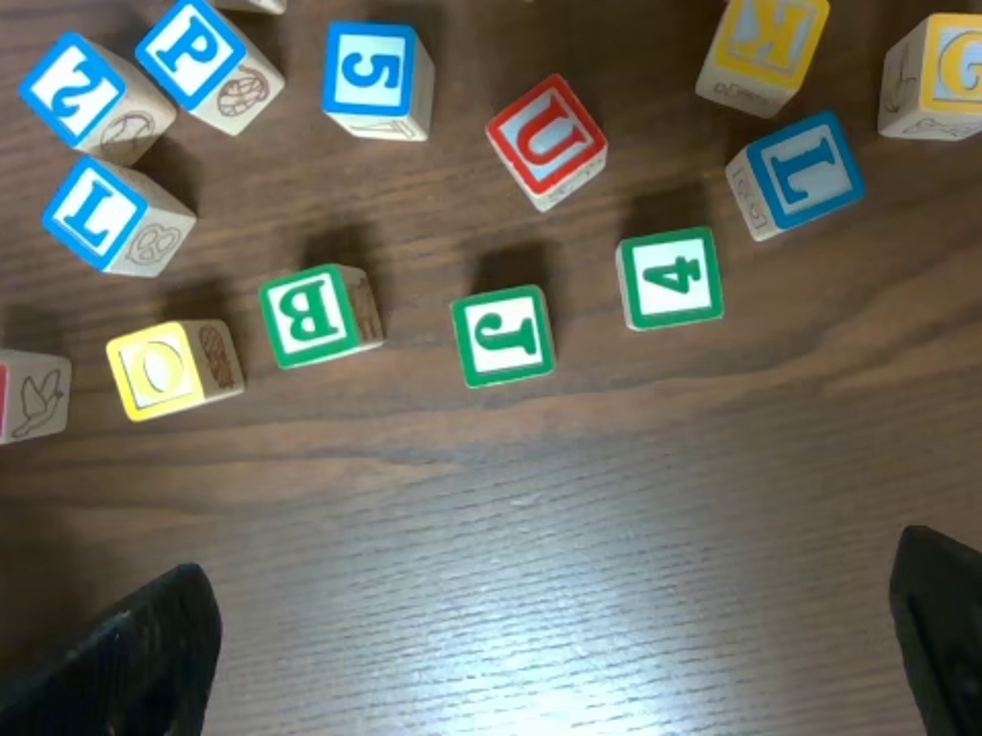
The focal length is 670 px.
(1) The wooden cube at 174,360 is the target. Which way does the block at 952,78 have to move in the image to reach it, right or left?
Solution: left
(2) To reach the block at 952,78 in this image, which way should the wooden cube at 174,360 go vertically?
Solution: up
